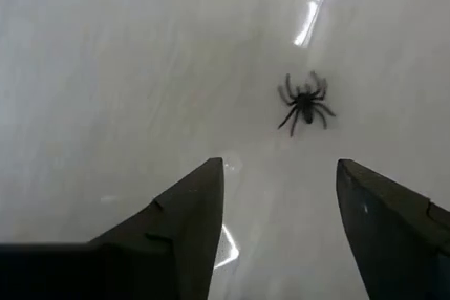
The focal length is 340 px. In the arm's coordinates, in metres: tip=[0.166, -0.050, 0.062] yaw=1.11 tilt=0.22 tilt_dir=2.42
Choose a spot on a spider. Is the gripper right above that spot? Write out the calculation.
Spider: pixel (303, 103)
Spot straight below the gripper: (262, 132)
Error right in the picture ~ 0.021 m
Error up in the picture ~ 0.015 m
Picture right, in the arm's axes = (cos(yaw), sin(yaw)) = (cos(1.11), sin(1.11)) = (0.445, 0.896)
Picture up, in the arm's axes = (-sin(yaw), cos(yaw)) = (-0.896, 0.445)
Move = error right * picture right + error up * picture up = 0.021 * (0.445, 0.896) + 0.015 * (-0.896, 0.445) = (-0.004, 0.025) m
Target = tip + move = (0.166, -0.050) + (-0.004, 0.025) = (0.162, -0.025) m
Length of the move = sqrt((-0.004)**2 + 0.025**2) = 0.025 m
Lined up (within 0.02 m)? 0.025 >= 0.02, so no
